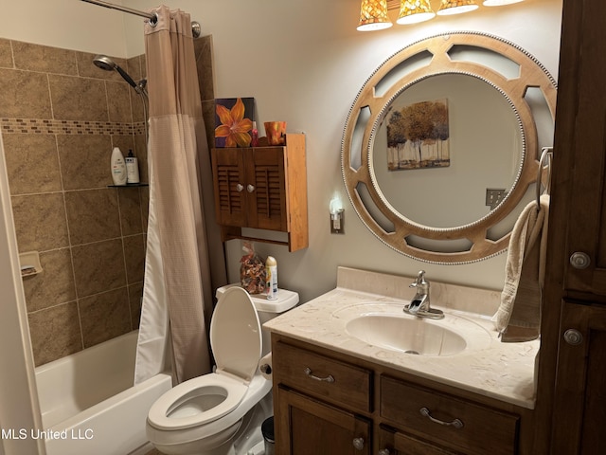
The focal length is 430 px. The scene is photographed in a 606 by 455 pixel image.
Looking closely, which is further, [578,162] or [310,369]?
[310,369]

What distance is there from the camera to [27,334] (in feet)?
1.72

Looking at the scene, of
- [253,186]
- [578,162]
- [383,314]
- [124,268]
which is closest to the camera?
[578,162]

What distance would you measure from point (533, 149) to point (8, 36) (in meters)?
2.55

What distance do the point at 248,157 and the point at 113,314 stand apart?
1.54 m

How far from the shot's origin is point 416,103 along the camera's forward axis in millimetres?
1653

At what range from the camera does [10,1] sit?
88.8 inches

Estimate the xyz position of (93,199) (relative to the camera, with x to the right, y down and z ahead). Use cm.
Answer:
(-129, -17, 265)

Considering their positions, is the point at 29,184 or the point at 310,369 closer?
the point at 310,369

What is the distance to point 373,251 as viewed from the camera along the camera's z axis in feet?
6.13

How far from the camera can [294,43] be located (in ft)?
6.50

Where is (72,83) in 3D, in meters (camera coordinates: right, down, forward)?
(-1.34, -0.83, 2.51)

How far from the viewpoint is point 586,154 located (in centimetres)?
92

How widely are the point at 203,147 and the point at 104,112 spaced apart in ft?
2.73

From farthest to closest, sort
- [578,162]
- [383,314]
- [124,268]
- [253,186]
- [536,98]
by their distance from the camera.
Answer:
[124,268] > [253,186] > [383,314] > [536,98] > [578,162]

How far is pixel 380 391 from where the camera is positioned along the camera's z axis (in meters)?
1.35

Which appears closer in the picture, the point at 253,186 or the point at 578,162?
the point at 578,162

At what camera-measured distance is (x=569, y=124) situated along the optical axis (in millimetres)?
933

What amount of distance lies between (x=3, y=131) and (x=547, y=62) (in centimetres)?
255

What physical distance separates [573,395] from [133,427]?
1.98 meters

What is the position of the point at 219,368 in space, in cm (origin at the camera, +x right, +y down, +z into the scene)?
(-41, 69, 213)

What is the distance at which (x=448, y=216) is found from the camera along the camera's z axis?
64.6 inches

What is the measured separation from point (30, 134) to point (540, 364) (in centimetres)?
258
